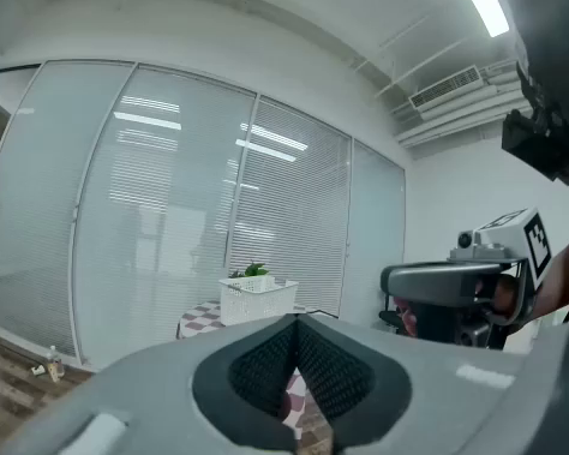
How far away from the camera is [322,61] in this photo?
1781mm

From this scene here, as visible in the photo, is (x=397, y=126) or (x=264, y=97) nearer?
(x=264, y=97)

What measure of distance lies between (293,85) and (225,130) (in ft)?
3.065

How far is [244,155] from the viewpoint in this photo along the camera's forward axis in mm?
1358

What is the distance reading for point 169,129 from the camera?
3.761 feet

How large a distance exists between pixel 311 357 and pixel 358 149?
88.06 inches

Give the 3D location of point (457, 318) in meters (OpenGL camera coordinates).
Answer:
(0.152, -0.082, -0.110)

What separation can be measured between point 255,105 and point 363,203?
1.466 meters

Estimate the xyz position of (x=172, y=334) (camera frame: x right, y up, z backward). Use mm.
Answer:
(-816, -760, -1093)

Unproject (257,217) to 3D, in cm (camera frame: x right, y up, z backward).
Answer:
(-20.9, 7.4, -139.2)

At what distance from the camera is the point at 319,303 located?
5.188 ft

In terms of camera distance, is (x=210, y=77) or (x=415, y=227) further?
(x=415, y=227)

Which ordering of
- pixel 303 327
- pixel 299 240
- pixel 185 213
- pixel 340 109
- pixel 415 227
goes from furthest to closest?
pixel 415 227 → pixel 340 109 → pixel 299 240 → pixel 185 213 → pixel 303 327

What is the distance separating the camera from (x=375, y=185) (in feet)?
6.504

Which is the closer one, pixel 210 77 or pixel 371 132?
pixel 210 77

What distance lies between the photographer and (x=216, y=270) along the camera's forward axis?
1.260 metres

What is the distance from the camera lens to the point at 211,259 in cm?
125.1

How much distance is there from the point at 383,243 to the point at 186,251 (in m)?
2.047

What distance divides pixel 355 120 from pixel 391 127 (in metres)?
0.827

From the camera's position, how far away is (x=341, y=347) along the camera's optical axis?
65mm

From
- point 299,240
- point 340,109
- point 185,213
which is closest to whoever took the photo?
point 185,213

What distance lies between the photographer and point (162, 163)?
1130mm

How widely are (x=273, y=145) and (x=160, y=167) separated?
2.934ft
